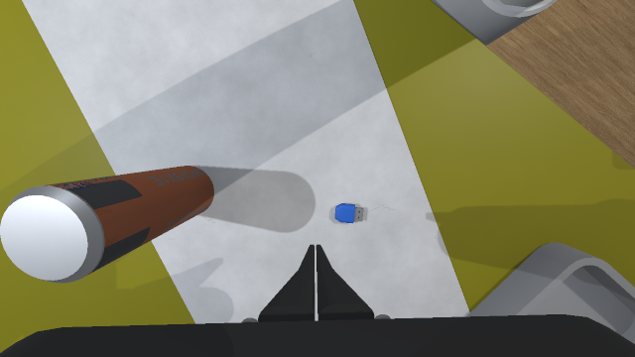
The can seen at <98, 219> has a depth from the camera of 121 millimetres.
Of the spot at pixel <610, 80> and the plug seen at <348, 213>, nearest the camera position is the plug seen at <348, 213>.
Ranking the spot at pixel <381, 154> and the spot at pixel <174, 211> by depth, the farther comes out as the spot at pixel <381, 154>.
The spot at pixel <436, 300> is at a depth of 261 millimetres.
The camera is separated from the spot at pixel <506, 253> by 253 millimetres.
